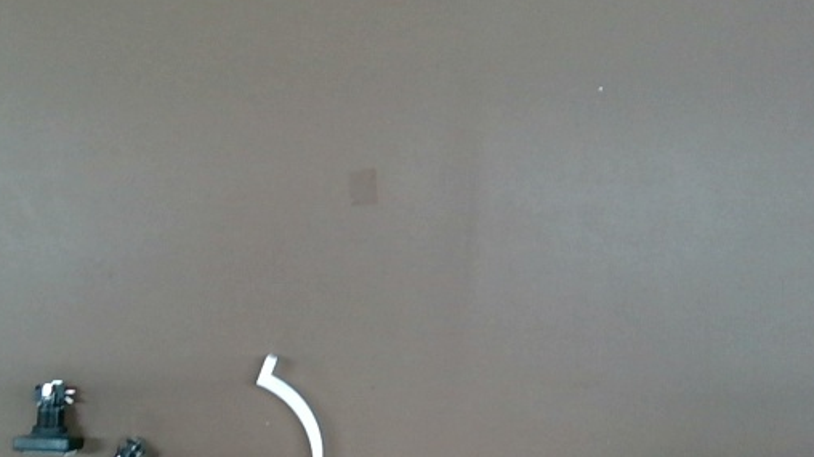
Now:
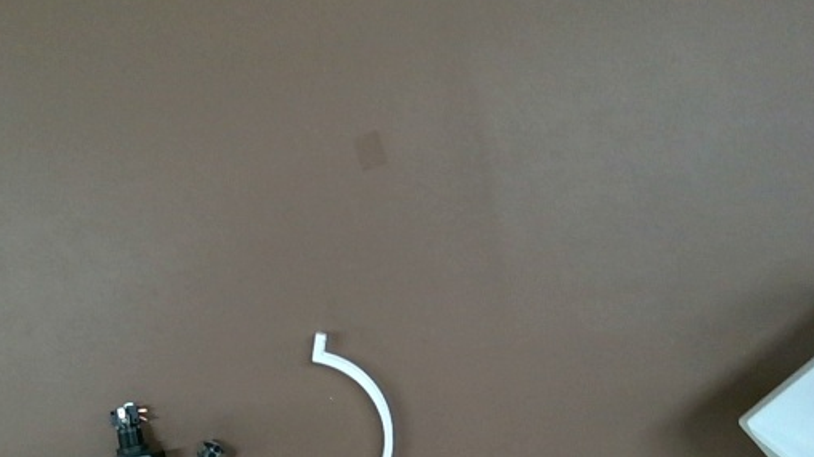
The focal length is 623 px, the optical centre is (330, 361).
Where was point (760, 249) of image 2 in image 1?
[708, 374]
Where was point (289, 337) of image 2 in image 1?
[239, 353]
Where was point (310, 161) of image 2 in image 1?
[301, 181]
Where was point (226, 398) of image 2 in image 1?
[160, 399]
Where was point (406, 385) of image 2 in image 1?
[345, 427]
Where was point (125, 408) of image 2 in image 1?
[53, 385]
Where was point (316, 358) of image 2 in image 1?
[261, 380]
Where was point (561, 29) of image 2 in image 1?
[574, 118]
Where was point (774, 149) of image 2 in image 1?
[741, 284]
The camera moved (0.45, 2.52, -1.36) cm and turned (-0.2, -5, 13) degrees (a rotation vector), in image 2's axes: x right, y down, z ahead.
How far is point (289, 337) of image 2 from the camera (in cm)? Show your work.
Match in image 1: (239, 353)
Lens distortion: small
Without the rotation = (239, 353) rotated by (0.2, 5, -13) degrees = (294, 365)
Shift in y = 365 - 337 = 28 px
Pixels from centre = 365 - 361 = 4 px
Depth = (focal length * move down - pixels from centre * move ahead) / shift = (623 * 2.52 - 4 * (-1.36)) / 28 = (1569.96 - (-5.44)) / 28 = 1575.4 / 28 = 56.3 cm
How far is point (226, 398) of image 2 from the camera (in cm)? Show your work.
Match in image 1: (160, 399)
Lens distortion: small
Without the rotation = (160, 399) rotated by (0.2, 5, -13) degrees = (229, 427)
Shift in y = 427 - 398 = 29 px
Pixels from centre = 427 - 361 = 66 px
Depth = (focal length * move down - pixels from centre * move ahead) / shift = (623 * 2.52 - 66 * (-1.36)) / 29 = (1569.96 - (-89.76)) / 29 = 1659.72 / 29 = 57.2 cm
